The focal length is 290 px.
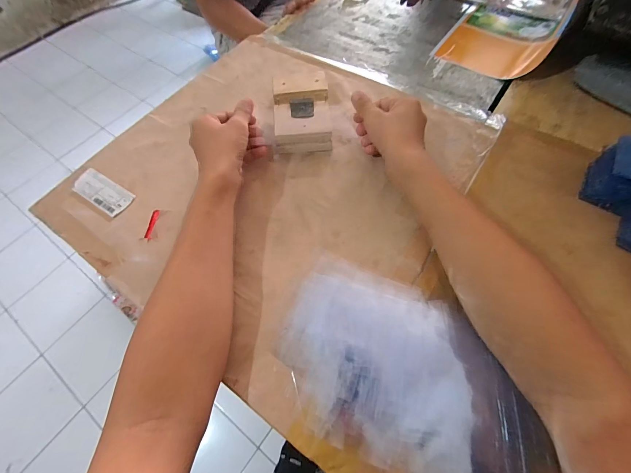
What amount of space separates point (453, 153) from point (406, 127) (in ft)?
0.347

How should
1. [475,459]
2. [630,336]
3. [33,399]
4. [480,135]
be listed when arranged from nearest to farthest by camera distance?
[475,459] → [630,336] → [480,135] → [33,399]

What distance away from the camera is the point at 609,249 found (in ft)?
1.058

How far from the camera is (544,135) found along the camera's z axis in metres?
0.415

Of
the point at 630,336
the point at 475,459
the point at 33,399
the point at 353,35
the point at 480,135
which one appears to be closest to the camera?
the point at 475,459

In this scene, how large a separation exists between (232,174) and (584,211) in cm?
42.4

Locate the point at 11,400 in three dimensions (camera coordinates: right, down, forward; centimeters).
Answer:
(-131.4, 70.9, 123.8)

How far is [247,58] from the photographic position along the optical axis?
0.525 metres

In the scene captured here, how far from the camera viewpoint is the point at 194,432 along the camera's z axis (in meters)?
0.242

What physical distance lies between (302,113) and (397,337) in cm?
31.1

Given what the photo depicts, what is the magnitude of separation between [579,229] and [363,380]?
0.308 meters

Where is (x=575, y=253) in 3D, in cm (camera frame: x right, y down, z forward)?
(29.4, 1.9, 32.4)

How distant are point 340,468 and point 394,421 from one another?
0.203ft

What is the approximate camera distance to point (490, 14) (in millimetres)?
571

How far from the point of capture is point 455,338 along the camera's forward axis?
0.282 meters

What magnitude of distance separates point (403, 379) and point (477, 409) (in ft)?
0.231

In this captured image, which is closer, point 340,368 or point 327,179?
point 340,368

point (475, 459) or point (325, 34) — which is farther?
point (325, 34)

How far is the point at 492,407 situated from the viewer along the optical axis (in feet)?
0.862

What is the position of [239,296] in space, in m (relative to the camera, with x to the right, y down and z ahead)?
(-0.085, 0.067, 0.320)

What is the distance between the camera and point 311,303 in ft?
1.008

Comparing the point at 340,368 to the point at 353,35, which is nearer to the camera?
the point at 340,368

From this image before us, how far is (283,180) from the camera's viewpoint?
39.0 centimetres
